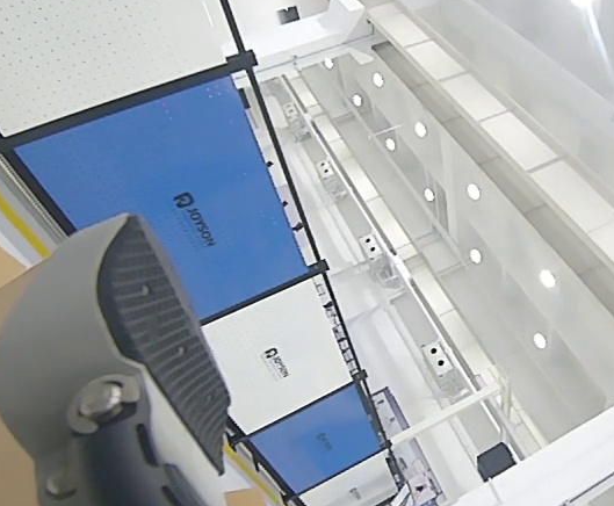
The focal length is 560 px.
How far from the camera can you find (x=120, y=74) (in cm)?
247.5

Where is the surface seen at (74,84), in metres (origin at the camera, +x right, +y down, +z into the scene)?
(-0.939, -0.691, 2.461)

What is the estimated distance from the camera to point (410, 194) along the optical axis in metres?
10.456

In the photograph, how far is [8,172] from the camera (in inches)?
106.26

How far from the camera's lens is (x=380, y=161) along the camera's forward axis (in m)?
10.817

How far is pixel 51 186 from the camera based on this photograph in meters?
2.751

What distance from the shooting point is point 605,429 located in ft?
21.512

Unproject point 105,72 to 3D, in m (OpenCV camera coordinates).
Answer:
(-0.822, -0.742, 2.453)

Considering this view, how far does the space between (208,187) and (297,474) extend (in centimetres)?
351.8

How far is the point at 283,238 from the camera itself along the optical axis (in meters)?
3.387

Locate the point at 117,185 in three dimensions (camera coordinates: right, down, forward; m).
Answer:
(-0.880, -0.322, 2.838)

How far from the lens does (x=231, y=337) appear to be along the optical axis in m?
3.836

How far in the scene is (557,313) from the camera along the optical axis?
8.814 metres
